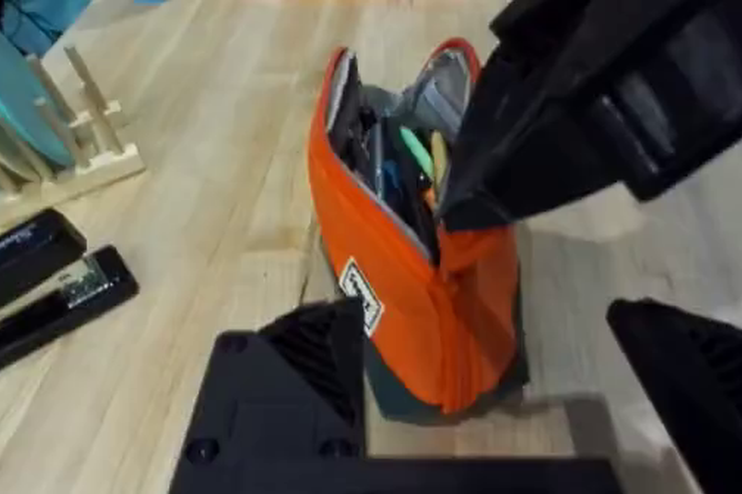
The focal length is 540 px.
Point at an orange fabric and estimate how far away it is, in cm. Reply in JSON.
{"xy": [443, 337], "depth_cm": 21.9}
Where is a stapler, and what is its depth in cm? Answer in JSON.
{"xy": [18, 293], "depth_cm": 29.0}
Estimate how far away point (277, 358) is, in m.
0.153
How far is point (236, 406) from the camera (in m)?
0.139
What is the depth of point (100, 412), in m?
0.286
